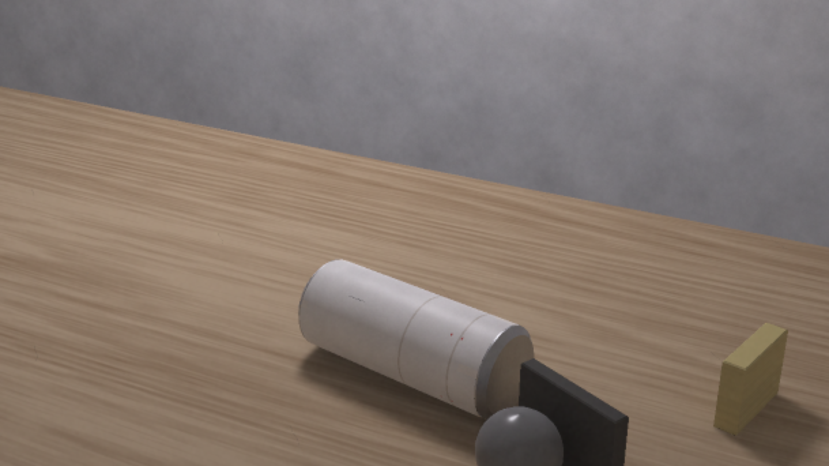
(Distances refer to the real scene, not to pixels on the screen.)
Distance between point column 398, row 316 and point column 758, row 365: 19 centimetres
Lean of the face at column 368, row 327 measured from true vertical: 25°
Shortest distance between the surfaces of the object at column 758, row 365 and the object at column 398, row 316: 10 centimetres
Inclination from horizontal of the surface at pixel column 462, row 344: 41°
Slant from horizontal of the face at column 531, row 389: 90°
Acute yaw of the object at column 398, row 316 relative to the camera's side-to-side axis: 39°
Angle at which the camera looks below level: 25°
